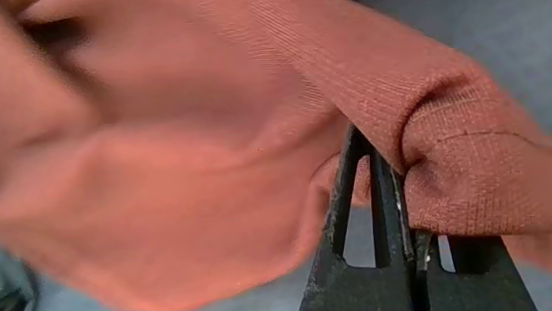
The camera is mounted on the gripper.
Determine whether the spot at pixel [544, 45] or the spot at pixel [9, 266] is closer to the camera. spot at pixel [544, 45]
Estimate the distance between the camera and the spot at pixel [31, 89]. Answer in cm. Leave out the unit. 25
38 centimeters: is the spot at pixel [535, 4] farther than that from the camera? No.
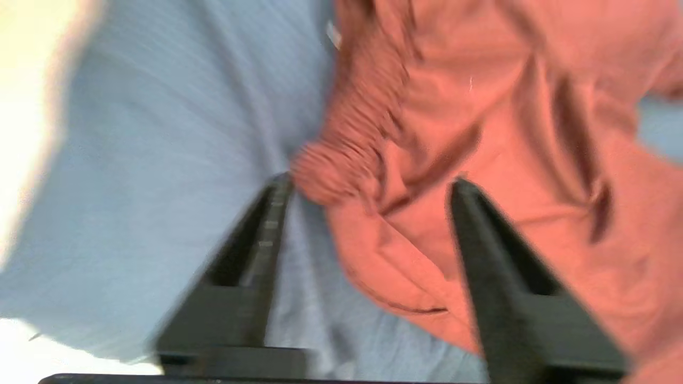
Estimate the distance between the camera and the spot at pixel [27, 307]. Answer in cm. Leave out the unit. 22
39 centimeters: is the spot at pixel [279, 161] farther than that from the camera? No.
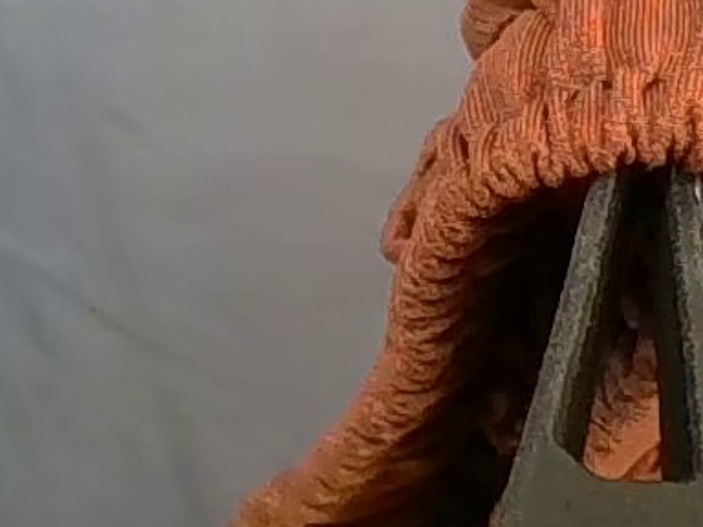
Estimate the distance between the camera and the spot at pixel [187, 403]. Answer in cm. Leave out the unit. 58
200 centimeters: is the spot at pixel [292, 344] farther than that from the camera? No.
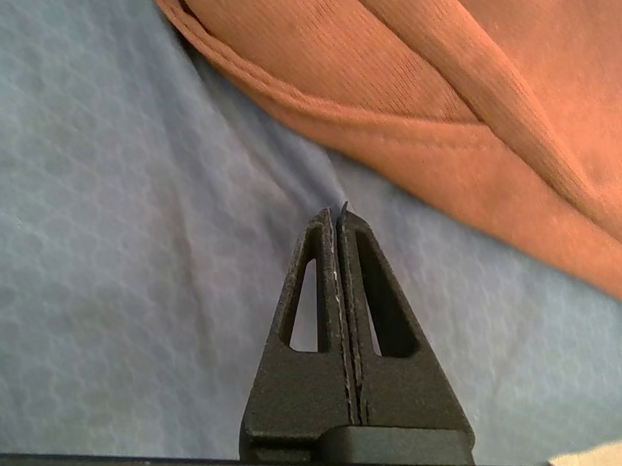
Estimate the distance between the camera and the spot at pixel [604, 279]. Answer in cm. Leave out the unit. 16
30 centimeters: is the spot at pixel [483, 409] farther than that from the camera? No.
